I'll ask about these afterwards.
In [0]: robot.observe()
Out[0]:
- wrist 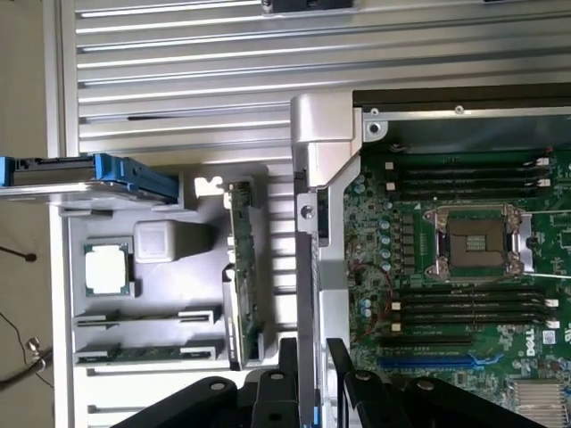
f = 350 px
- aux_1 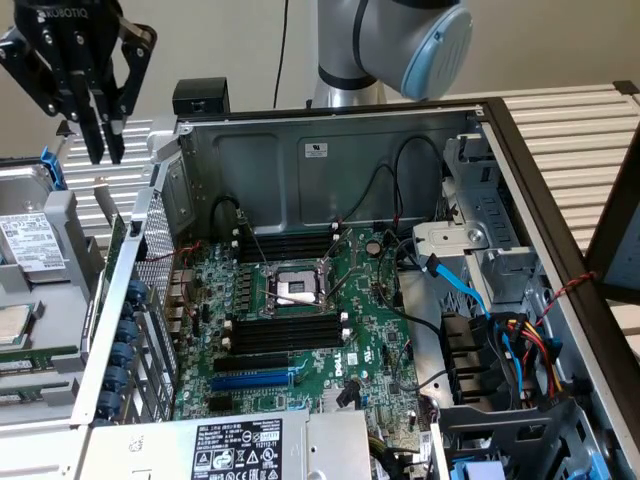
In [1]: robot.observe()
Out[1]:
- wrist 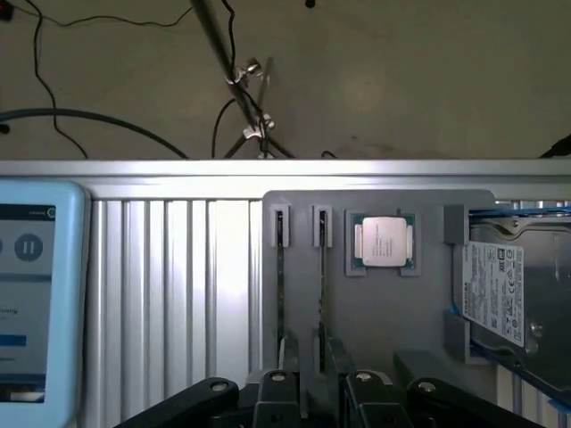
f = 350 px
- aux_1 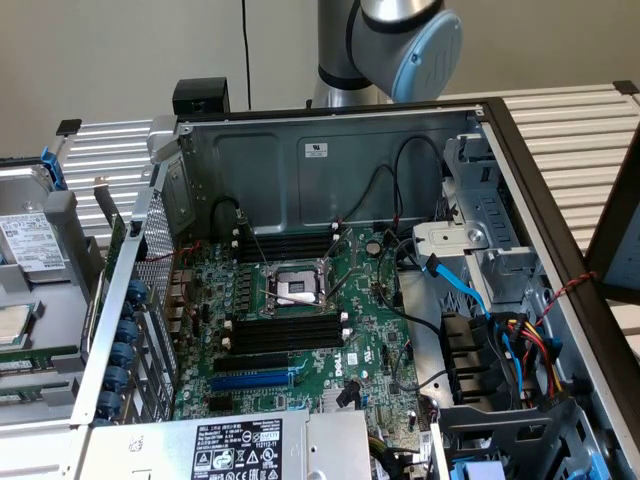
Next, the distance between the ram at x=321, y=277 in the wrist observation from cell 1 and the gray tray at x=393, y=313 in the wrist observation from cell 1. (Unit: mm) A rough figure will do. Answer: 73 millimeters.
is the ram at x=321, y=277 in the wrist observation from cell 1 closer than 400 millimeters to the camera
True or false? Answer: True.
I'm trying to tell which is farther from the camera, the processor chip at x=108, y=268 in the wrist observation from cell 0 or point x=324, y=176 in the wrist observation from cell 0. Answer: The processor chip at x=108, y=268 in the wrist observation from cell 0.
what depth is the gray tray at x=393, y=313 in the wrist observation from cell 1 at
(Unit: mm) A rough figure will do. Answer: 312 millimeters.
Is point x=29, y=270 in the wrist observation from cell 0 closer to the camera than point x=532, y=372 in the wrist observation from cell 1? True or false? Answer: False.
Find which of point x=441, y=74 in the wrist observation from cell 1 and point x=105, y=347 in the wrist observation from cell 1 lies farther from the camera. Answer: Point x=441, y=74 in the wrist observation from cell 1.
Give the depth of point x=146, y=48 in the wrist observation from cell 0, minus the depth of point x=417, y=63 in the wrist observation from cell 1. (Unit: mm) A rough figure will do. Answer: -794 millimeters.
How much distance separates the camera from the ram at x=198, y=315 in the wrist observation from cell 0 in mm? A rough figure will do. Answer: 355 millimeters.
